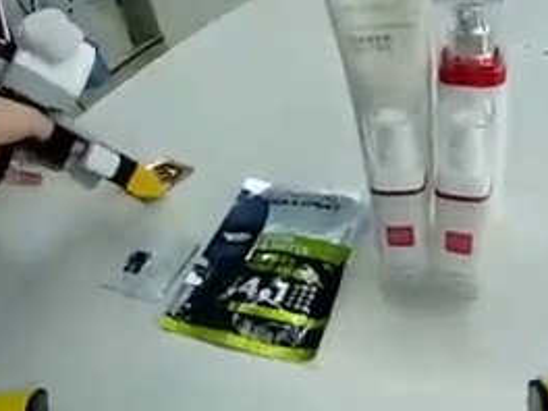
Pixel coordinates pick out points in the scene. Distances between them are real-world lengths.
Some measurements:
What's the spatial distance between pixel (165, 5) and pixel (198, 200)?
around 113.8 inches
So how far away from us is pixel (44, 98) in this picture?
around 12.0 inches
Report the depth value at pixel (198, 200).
around 15.7 inches
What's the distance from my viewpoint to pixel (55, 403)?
around 10.0 inches
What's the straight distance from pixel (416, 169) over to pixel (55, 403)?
around 10.8 inches
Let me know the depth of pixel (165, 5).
around 110.8 inches
